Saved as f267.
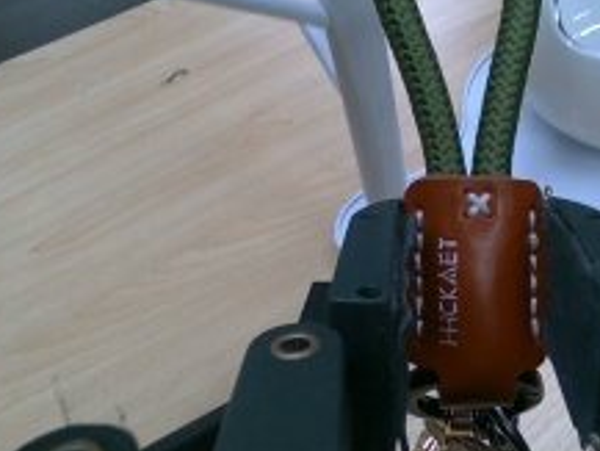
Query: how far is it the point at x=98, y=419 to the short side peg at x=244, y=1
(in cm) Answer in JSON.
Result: {"value_cm": 19.3}
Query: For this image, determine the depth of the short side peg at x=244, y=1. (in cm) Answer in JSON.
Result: {"value_cm": 17.8}
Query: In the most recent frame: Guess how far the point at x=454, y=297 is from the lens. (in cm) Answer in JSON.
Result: {"value_cm": 9.2}
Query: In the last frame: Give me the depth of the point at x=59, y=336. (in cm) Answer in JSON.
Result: {"value_cm": 31.1}
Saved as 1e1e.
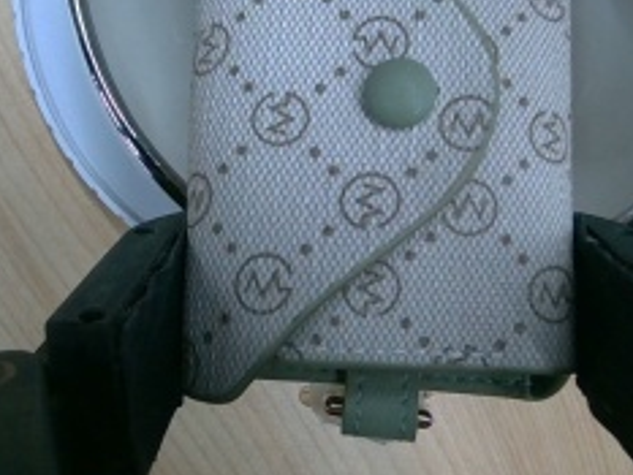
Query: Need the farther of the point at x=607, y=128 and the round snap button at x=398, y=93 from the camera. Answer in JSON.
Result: {"value": "point at x=607, y=128"}
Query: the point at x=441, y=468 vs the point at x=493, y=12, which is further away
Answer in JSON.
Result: {"value": "point at x=441, y=468"}
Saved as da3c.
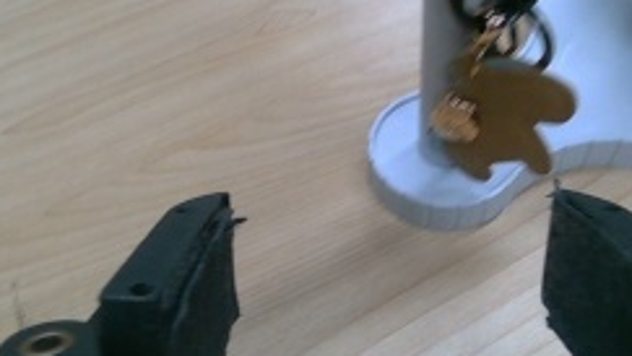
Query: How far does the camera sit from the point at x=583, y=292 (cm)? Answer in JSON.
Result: {"value_cm": 8.8}
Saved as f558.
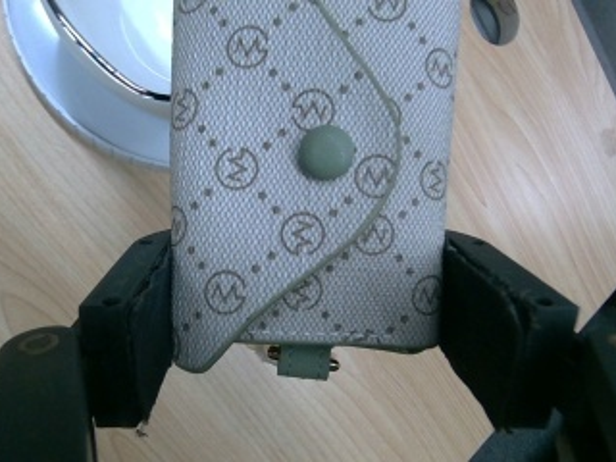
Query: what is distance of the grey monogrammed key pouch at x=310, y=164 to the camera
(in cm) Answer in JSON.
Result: {"value_cm": 8.0}
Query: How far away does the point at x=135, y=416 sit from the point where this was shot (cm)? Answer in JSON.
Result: {"value_cm": 6.8}
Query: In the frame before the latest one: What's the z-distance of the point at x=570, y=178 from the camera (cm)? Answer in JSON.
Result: {"value_cm": 21.6}
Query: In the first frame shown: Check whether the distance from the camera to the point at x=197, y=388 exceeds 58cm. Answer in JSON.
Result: {"value": false}
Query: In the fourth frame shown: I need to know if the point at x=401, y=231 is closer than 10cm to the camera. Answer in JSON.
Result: {"value": true}
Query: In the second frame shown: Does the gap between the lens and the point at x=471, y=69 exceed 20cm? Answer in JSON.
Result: {"value": false}
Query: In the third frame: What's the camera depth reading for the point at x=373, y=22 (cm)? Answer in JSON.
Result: {"value_cm": 28.1}
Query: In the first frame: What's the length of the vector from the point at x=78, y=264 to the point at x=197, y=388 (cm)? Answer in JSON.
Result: {"value_cm": 10.4}
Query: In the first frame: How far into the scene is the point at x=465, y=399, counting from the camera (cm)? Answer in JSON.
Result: {"value_cm": 9.1}
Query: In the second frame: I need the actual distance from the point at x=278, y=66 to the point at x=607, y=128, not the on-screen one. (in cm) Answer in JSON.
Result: {"value_cm": 7.1}
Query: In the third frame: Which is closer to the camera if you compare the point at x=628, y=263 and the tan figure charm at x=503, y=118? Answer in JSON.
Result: {"value": "point at x=628, y=263"}
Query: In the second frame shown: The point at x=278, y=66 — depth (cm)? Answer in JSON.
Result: {"value_cm": 8.3}
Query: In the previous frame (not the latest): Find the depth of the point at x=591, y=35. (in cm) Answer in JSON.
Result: {"value_cm": 24.8}
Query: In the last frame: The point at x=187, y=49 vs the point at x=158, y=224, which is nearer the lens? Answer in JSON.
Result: {"value": "point at x=187, y=49"}
